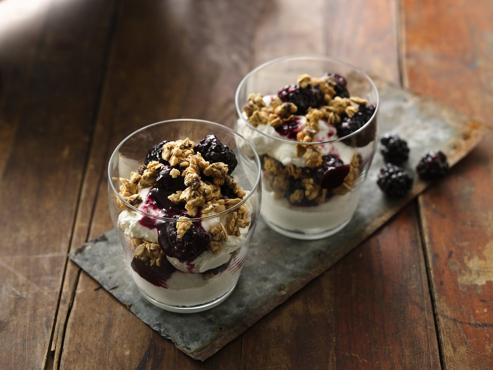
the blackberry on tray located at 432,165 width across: 1.8 cm
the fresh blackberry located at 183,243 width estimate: 2.3 cm
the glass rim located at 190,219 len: 8.3 cm
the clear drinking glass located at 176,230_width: 8.1 cm
